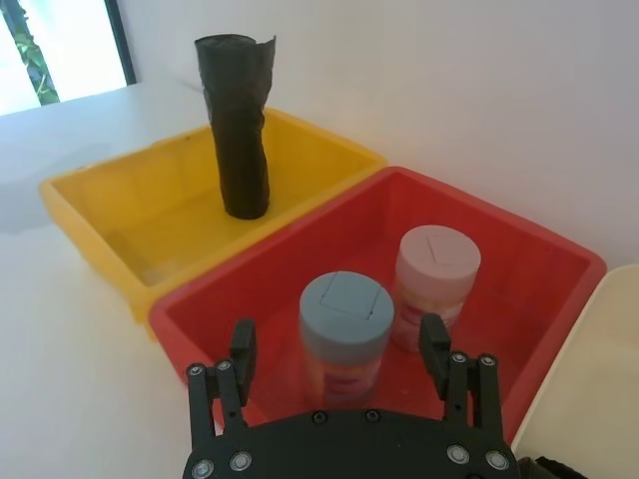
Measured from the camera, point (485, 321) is 29.9 centimeters away.
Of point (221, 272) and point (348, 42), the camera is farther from point (348, 42).
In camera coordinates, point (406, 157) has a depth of 42.2 centimeters.
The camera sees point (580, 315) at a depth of 21.5 centimeters.
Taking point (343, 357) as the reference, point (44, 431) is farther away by 4.8 centimeters.
